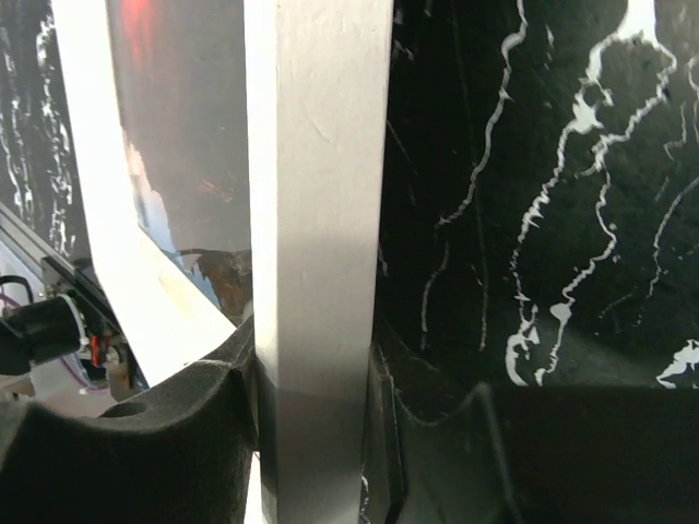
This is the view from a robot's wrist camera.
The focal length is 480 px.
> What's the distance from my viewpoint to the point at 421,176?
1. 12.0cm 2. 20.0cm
2
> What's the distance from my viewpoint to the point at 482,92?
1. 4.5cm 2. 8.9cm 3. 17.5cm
3
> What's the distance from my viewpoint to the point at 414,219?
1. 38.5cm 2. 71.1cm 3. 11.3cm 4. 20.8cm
4
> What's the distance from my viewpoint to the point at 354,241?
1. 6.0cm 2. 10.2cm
2
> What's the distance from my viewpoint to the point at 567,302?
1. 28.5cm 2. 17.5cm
2
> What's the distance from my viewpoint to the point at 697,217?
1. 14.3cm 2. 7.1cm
1
